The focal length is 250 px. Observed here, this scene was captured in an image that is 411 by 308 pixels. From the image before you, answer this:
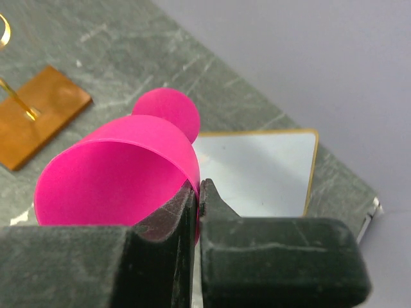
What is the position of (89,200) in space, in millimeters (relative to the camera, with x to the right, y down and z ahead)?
(-77, 31, 159)

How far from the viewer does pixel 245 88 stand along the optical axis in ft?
2.191

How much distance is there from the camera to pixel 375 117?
50.0 centimetres

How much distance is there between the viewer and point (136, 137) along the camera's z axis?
120 mm

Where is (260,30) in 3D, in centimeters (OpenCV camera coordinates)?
(10.6, -25.7, 53.3)

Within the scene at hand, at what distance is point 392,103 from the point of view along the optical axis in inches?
17.92

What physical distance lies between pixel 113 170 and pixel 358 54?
45.4 centimetres

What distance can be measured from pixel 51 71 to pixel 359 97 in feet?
2.132

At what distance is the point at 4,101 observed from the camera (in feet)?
1.672

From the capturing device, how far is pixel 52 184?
136 millimetres

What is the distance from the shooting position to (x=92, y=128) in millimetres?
553

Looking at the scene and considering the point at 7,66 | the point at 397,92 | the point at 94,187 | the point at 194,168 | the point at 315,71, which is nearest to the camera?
the point at 194,168

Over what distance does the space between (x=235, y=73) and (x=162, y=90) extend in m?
0.456

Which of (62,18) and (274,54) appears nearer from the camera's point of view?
(274,54)

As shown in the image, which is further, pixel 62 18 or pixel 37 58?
pixel 62 18

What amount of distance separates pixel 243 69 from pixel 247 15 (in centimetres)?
14.6

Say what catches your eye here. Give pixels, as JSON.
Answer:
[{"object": "pink glass", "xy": [116, 166]}]

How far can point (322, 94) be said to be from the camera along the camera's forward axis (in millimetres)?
548
